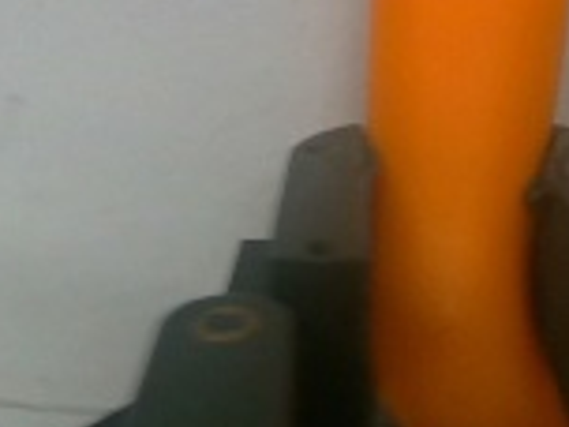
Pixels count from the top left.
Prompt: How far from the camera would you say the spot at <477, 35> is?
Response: 8.3 cm.

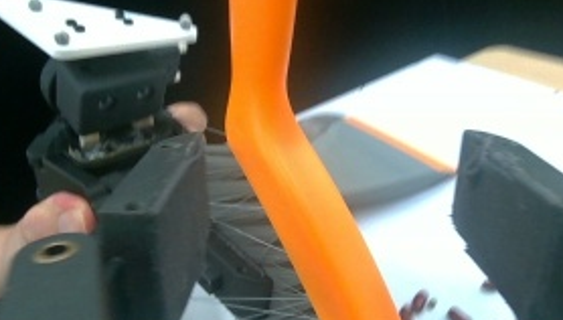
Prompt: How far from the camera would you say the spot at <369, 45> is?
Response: 119.1 cm.

